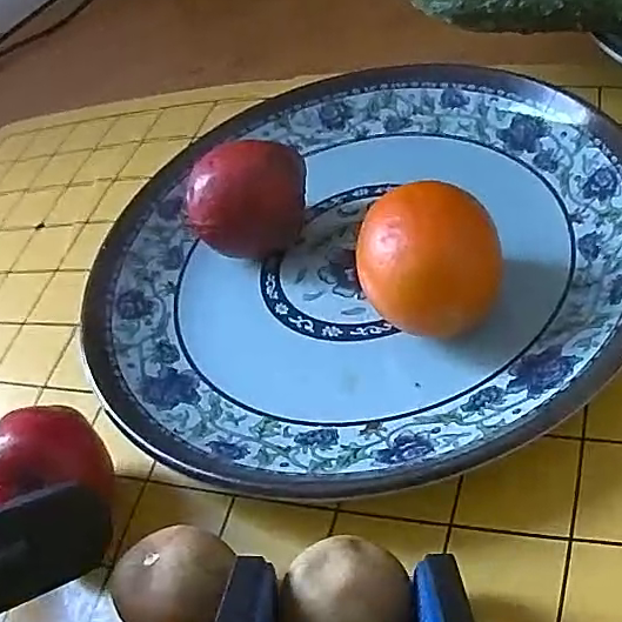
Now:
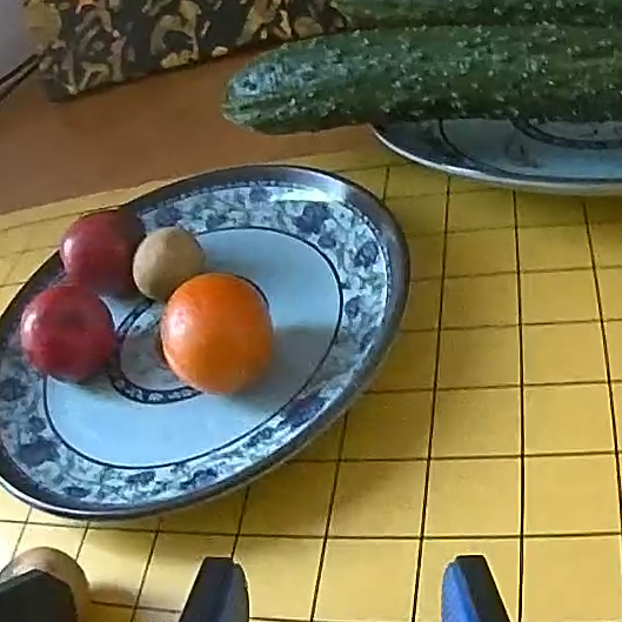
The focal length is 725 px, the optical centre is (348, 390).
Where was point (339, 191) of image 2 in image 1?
[559, 105]
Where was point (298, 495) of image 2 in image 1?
[528, 480]
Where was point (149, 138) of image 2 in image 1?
[293, 30]
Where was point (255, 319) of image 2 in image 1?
[482, 245]
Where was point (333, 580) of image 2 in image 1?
[580, 597]
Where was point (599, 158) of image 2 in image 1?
out of view
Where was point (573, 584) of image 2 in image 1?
out of view
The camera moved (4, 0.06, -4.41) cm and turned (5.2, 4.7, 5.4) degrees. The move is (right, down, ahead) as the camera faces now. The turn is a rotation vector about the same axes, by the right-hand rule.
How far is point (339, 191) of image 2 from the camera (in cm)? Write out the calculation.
Same point in image 1: (559, 105)
Lens distortion: too large to triangulate
Depth by eye ~ 24.1 cm
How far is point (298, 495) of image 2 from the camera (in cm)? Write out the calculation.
Same point in image 1: (528, 480)
Lens distortion: small
Corrected for the turn = (528, 480) rotated by (-5.2, -4.7, -5.4) degrees = (479, 531)
Parallax in x = 479 - 298 = 181 px
Pixels from centre = 479 - 348 = 131 px
Depth = (focal length * move right - pixels from centre * move ahead) / parallax = (725 * 4 - 131 * (-4.41)) / 181 = (2900 - (-577.71)) / 181 = 3477.71 / 181 = 19.2 cm
